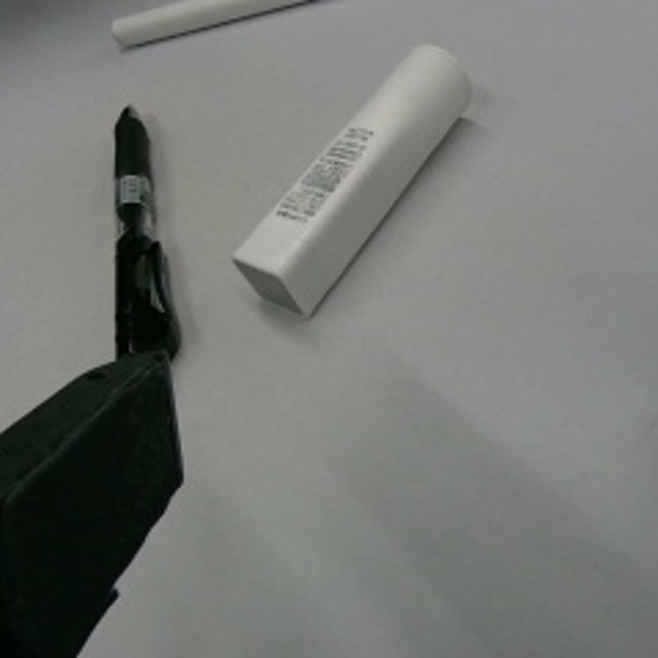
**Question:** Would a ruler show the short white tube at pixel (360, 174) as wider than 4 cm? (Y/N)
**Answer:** N

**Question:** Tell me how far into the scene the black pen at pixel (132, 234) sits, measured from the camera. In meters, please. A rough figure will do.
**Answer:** I'd estimate 0.18 m.

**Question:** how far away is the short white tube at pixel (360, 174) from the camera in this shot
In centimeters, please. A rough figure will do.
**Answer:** Estimated at 16 cm.

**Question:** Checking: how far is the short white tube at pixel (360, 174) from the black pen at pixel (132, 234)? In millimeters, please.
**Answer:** roughly 78 mm

